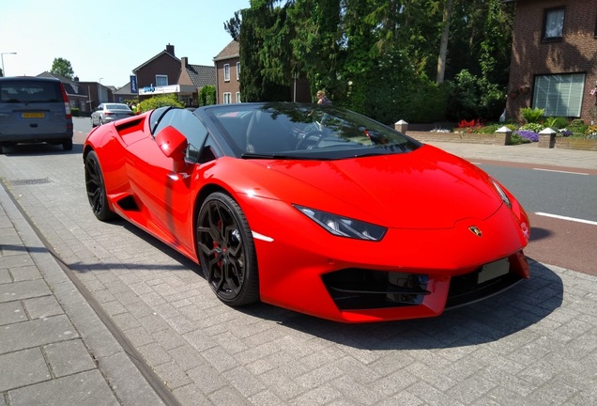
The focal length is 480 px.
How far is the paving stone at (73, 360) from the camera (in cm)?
235.9
